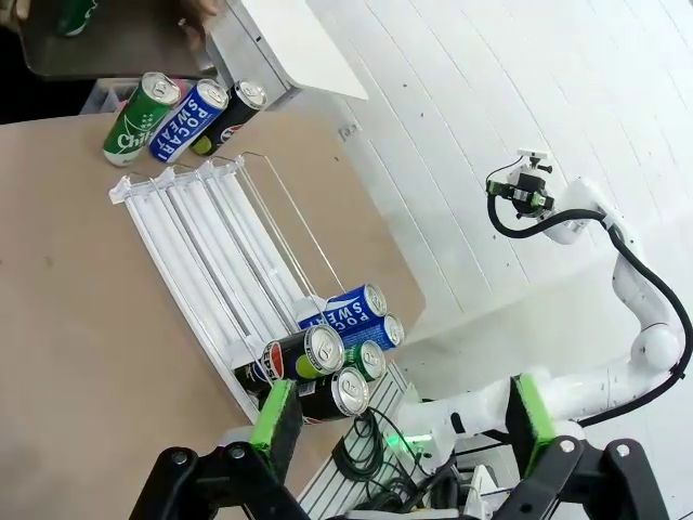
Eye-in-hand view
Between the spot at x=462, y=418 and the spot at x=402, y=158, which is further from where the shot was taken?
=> The spot at x=402, y=158 lies farther out.
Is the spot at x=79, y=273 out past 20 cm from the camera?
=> Yes.
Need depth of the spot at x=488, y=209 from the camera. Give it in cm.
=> Its depth is about 86.9 cm.
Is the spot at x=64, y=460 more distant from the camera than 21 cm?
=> Yes.
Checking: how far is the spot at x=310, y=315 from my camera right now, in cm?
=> It's roughly 58.4 cm from the lens.
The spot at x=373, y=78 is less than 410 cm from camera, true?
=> Yes.
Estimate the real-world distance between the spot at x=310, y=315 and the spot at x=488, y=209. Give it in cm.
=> Close to 52.2 cm.
